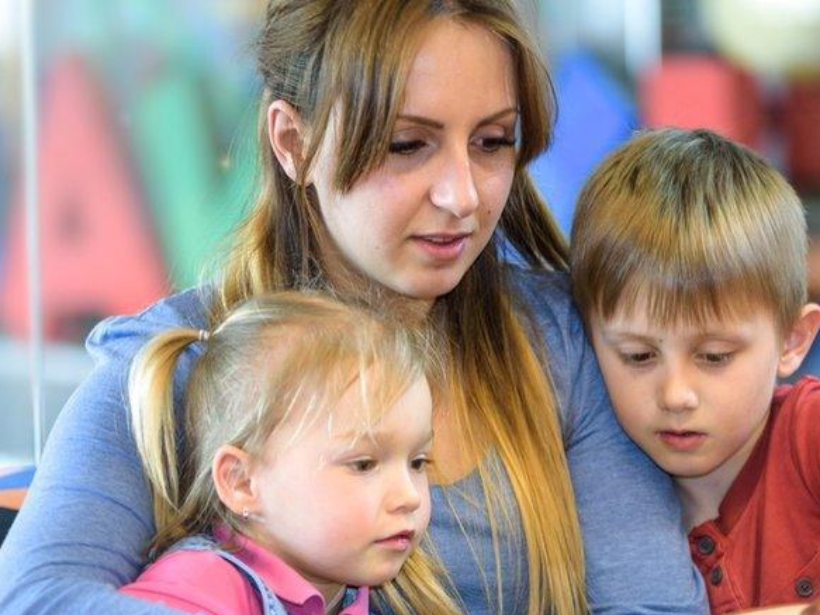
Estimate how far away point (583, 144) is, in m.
7.280
